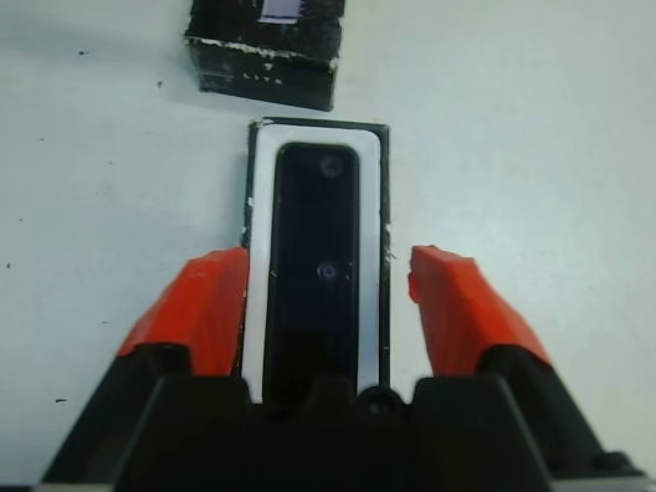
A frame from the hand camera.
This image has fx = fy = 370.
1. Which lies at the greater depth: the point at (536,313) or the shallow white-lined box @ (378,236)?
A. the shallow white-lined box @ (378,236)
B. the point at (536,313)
B
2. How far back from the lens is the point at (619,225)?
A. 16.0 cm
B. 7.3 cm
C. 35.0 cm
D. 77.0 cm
A
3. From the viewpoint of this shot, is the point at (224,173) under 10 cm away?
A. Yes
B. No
B
